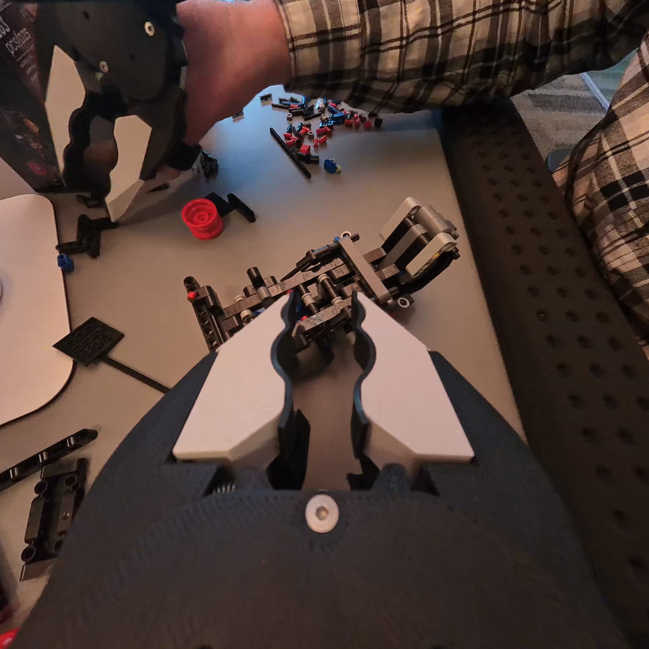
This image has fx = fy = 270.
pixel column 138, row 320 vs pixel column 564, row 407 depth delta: 4 centimetres
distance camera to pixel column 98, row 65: 18 centimetres
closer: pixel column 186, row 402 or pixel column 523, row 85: pixel column 186, row 402
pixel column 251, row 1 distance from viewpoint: 21 centimetres
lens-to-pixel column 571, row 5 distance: 24 centimetres
